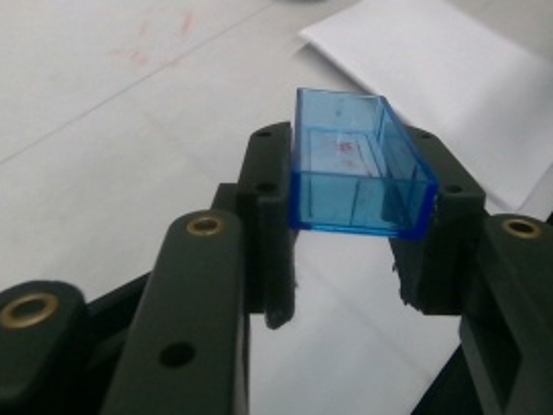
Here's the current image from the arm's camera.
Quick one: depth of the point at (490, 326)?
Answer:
7.8 cm
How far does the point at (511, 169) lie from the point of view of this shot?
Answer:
22.4 cm
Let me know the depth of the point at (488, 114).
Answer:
23.9 cm
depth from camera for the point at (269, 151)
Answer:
9.9 cm
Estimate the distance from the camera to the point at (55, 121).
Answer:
22.0 cm
